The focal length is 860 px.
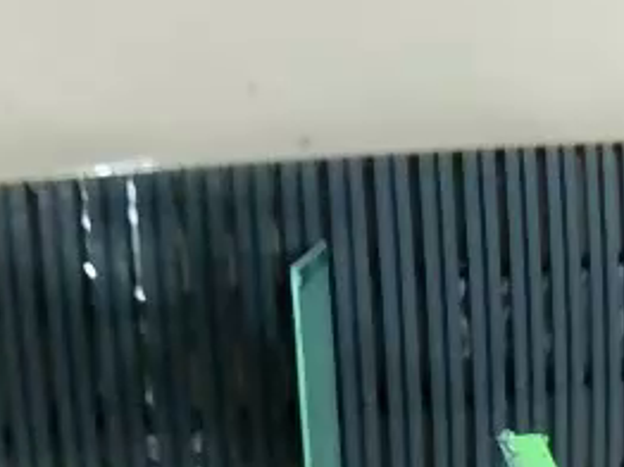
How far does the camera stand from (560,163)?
0.976ft

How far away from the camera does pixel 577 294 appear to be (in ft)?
0.987

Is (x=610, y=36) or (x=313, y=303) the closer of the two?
(x=313, y=303)

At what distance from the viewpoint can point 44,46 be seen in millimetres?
283

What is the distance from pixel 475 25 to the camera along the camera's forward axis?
0.311 metres

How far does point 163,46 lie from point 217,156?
1.68 inches

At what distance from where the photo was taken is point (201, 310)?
0.907 ft

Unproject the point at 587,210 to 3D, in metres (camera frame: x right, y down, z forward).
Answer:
(0.099, -0.008, 0.299)

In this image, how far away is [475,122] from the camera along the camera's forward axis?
0.312 metres

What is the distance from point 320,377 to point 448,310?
1.98 inches

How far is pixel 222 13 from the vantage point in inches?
11.57

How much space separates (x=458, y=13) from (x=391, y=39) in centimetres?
2.8

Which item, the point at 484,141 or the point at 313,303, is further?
the point at 484,141

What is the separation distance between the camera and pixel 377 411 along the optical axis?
289 millimetres

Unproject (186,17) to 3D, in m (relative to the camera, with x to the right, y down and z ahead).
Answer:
(-0.043, -0.075, 0.292)

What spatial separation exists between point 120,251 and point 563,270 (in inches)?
6.05

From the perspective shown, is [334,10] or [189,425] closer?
[189,425]
